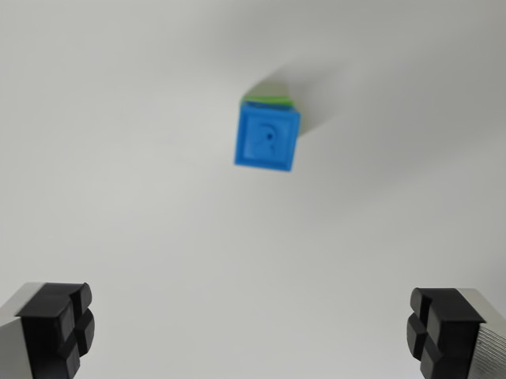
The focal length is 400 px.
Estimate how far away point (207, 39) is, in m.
0.429
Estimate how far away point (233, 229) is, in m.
0.496
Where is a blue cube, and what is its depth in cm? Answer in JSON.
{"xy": [267, 133], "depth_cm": 35.7}
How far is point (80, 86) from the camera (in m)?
0.445
